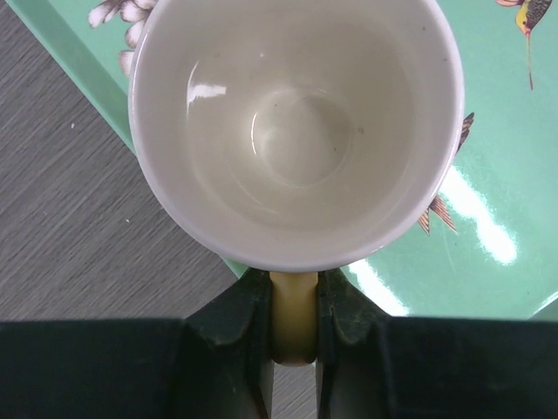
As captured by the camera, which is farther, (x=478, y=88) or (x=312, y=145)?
(x=478, y=88)

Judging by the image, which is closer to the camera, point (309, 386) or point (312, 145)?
point (312, 145)

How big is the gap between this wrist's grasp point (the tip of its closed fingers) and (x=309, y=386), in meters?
0.10

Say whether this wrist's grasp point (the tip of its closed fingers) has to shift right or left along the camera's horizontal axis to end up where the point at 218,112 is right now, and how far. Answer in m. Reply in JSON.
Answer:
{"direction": "left", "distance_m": 0.025}

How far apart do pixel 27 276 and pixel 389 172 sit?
8.24 inches

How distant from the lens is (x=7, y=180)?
0.693ft

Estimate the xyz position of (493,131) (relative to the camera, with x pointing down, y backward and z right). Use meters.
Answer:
(-0.039, -0.183, 0.108)

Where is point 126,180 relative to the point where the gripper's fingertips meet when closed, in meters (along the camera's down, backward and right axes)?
(-0.034, -0.056, -0.087)

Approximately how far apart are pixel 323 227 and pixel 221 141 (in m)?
0.04

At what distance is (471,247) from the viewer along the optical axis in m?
0.19

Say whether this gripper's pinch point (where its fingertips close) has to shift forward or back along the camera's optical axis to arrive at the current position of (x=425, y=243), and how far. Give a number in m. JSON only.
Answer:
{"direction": "forward", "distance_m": 0.043}

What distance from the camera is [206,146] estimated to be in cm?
11.7

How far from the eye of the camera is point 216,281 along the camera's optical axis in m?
0.21

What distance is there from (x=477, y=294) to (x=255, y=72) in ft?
0.52

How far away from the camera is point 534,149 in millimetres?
182

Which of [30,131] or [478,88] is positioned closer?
[478,88]

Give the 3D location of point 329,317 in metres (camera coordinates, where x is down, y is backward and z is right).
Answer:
(0.023, -0.081, 0.011)

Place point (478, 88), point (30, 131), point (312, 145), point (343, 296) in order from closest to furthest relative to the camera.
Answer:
point (343, 296) < point (312, 145) < point (478, 88) < point (30, 131)

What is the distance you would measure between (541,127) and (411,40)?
0.426 ft

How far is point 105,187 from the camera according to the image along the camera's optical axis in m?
0.21

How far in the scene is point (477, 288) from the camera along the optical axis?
0.631ft

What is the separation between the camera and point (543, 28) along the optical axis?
176 millimetres

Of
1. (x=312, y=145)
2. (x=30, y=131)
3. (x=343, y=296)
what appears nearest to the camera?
(x=343, y=296)

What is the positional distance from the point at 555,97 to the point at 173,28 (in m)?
0.18

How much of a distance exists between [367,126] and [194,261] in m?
0.12

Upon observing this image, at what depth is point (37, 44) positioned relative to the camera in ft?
0.66

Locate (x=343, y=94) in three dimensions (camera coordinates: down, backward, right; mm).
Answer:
(-40, -130, 22)
